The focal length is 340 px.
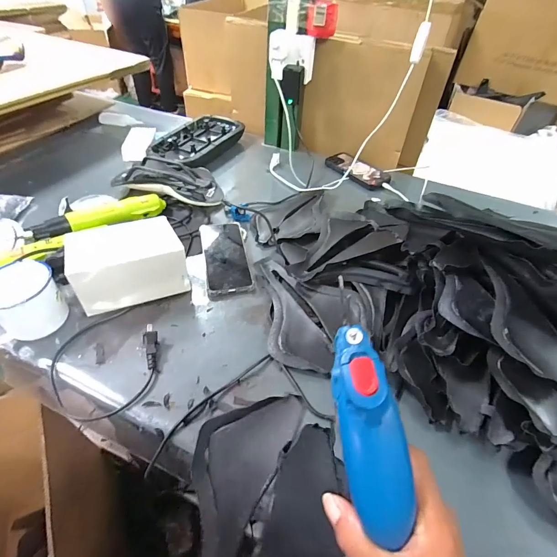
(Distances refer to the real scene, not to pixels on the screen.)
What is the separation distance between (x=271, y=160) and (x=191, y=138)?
0.228 meters

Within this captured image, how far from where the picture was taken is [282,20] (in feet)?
2.449

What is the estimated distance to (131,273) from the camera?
482mm

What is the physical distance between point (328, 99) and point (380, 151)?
18.7cm

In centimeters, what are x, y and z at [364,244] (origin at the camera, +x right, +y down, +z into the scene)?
(15.1, -6.0, 59.2)

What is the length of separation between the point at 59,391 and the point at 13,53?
2.985 feet

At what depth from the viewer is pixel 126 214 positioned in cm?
63.9

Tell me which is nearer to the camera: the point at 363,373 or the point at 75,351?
the point at 363,373

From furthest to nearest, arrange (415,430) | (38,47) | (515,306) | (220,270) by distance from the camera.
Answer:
(38,47) → (220,270) → (415,430) → (515,306)

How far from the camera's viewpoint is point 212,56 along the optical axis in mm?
1793

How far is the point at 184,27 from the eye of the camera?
173.6cm

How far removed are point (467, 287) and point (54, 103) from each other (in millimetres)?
1103

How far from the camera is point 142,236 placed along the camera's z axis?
520 millimetres

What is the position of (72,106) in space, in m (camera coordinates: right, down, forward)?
(-0.586, -0.489, 0.963)

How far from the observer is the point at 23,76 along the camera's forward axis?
843 millimetres

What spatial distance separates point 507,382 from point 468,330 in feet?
0.232

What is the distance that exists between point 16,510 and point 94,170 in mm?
979

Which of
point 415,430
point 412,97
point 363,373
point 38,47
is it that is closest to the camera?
point 363,373

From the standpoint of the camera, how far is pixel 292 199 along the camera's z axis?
2.428 ft

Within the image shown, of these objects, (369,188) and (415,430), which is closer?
(415,430)

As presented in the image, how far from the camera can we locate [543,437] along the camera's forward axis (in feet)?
1.202

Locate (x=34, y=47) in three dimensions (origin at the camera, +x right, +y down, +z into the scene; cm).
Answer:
(-64.2, -60.7, 88.8)

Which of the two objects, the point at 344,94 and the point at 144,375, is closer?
the point at 144,375
